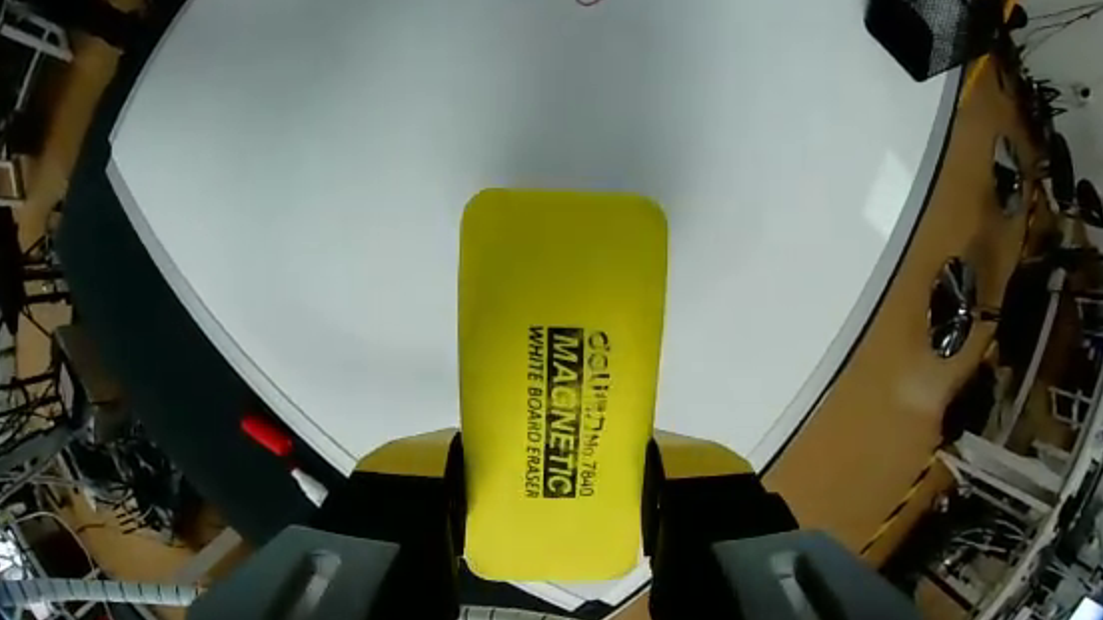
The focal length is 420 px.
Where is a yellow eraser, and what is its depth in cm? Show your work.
Pixel: (564, 269)
Endpoints: (460, 386), (656, 386)
Span in pixels = 656 − 460 = 196 px
Real span ≈ 4.2 cm
Depth = focal length × real span ÷ span in pixels = 420 × 4.2 ÷ 196 = 9.0 cm
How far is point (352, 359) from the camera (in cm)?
22.2
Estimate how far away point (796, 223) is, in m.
0.22
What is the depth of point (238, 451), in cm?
22.6
